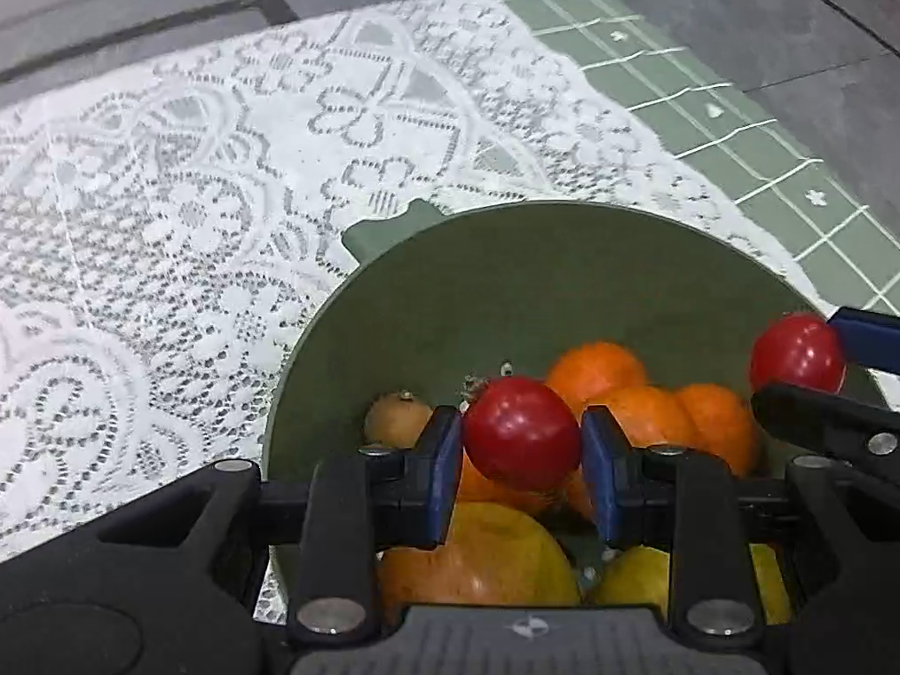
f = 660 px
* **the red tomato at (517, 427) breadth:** 3 centimetres.
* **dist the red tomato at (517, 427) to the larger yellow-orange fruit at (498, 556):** 5 centimetres.
